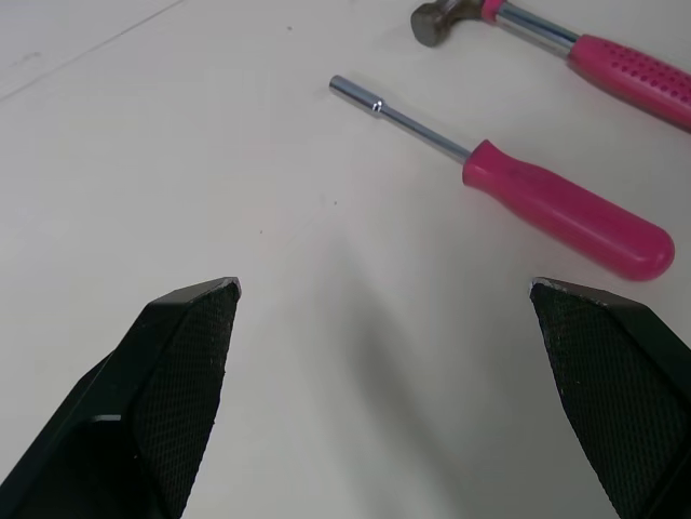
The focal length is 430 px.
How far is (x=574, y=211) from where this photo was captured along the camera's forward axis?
6.32 inches

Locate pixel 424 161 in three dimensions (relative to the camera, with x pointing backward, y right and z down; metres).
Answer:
(-0.196, 0.036, -0.045)

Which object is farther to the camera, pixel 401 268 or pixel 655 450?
pixel 401 268

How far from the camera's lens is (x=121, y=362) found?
2.41 inches

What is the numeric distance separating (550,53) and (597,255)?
0.11 m

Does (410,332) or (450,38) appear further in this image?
(450,38)

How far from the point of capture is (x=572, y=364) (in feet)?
0.27

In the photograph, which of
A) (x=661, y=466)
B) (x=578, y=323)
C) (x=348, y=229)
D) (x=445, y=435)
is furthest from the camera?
(x=348, y=229)

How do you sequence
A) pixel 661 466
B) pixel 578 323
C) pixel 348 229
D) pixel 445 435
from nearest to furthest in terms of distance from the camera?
pixel 661 466 < pixel 578 323 < pixel 445 435 < pixel 348 229

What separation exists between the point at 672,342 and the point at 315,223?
14.7 centimetres

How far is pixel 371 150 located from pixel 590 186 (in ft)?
0.32

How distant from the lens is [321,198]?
199 millimetres

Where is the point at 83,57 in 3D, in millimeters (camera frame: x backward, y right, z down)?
(-280, -173, -133)

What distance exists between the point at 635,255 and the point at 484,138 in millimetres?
81

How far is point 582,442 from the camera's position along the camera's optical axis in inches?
3.08

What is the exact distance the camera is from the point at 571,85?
20.4cm

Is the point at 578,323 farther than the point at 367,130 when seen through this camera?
No

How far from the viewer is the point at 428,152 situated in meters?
0.20

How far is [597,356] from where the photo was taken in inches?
2.95

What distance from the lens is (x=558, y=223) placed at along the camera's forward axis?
0.16 meters

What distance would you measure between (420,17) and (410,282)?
0.13 m

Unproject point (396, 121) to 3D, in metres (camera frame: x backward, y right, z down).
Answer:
(-0.200, 0.024, -0.064)

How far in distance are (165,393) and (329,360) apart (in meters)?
0.11
